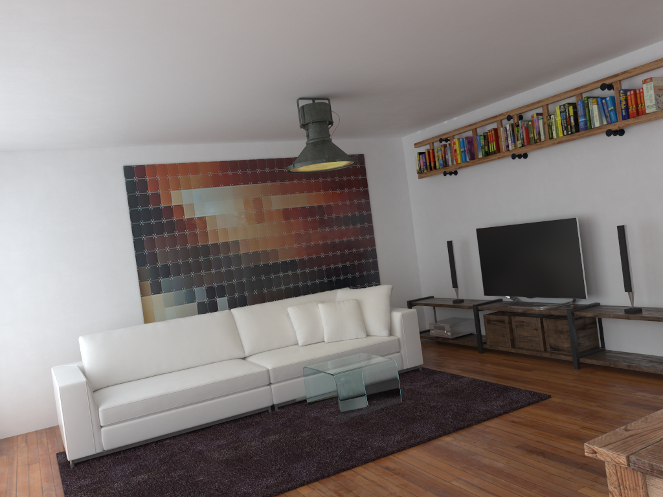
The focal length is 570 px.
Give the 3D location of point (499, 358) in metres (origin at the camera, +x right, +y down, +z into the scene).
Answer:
(1.62, 1.07, 5.55)

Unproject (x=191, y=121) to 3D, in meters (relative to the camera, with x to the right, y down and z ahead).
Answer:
(-1.20, -1.09, 4.92)

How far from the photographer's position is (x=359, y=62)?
384 centimetres

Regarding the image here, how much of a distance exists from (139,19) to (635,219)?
3956 mm

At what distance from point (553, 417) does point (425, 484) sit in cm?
122

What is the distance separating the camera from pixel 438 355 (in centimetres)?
602

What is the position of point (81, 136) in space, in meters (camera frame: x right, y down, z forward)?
(-2.15, -0.96, 4.94)

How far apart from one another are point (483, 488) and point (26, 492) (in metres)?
2.84

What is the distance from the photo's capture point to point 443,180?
660 cm

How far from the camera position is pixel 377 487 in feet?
10.1

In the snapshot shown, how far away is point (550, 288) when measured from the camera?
522 cm

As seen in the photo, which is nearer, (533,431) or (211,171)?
(533,431)

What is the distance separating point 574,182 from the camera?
5.08 meters

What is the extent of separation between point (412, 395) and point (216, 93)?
2.78 metres

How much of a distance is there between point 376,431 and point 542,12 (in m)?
2.83

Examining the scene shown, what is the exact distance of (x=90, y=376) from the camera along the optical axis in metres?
4.56

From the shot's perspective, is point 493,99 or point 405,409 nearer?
point 405,409

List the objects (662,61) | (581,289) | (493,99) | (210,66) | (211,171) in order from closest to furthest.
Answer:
(210,66) → (662,61) → (581,289) → (493,99) → (211,171)

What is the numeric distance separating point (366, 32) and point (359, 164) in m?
3.58

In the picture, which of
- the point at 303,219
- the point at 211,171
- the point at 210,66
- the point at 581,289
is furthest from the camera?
the point at 303,219

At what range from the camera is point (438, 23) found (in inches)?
130

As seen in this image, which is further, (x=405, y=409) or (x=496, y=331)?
(x=496, y=331)

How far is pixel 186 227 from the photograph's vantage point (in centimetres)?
584
